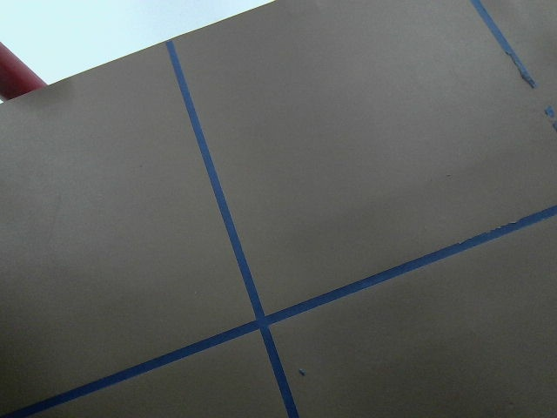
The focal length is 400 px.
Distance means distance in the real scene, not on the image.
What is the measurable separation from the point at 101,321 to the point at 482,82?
0.536 m

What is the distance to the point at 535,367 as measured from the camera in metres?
0.403

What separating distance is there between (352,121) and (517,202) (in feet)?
0.685

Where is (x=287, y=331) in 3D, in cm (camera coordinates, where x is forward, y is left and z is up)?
(43.5, -0.9, -12.9)

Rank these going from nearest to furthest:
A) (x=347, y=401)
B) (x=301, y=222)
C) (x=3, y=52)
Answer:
(x=347, y=401) → (x=301, y=222) → (x=3, y=52)

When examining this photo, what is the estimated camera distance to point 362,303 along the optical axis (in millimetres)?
437

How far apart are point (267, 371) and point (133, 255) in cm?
20.3

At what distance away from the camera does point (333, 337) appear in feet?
1.409

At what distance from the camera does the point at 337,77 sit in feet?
1.706

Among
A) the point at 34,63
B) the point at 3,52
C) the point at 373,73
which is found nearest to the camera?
the point at 373,73

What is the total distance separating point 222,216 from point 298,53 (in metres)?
0.241

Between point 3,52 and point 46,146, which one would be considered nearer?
point 46,146

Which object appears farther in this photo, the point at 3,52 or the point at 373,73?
the point at 3,52

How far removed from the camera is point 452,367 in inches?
16.15

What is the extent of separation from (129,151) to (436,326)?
41.7cm

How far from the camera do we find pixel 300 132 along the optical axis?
50.2 centimetres

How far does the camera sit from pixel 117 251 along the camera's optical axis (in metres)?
0.479

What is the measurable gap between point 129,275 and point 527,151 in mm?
484

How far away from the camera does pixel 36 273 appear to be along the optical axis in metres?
0.480

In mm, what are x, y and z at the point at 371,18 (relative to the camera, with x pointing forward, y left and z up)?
(541, -123, 258)

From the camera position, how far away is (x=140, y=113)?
1.741 feet

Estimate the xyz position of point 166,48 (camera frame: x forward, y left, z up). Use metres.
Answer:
(0.556, 0.154, 0.224)

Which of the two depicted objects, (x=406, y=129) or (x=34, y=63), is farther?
(x=34, y=63)
